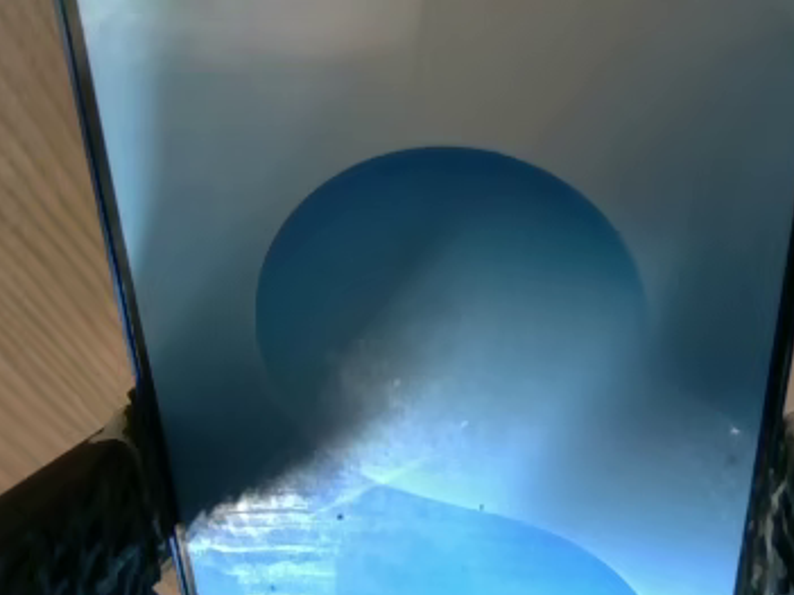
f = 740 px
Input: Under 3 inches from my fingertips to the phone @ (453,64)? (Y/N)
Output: Y.
